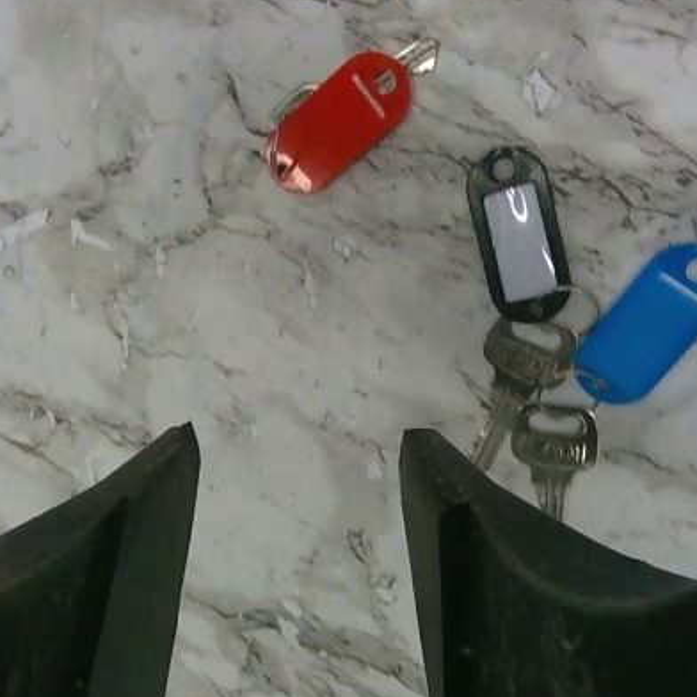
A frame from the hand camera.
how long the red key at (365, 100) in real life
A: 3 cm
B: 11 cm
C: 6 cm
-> C
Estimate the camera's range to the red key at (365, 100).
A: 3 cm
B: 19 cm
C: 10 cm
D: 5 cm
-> B
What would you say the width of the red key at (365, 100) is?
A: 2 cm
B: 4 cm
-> A
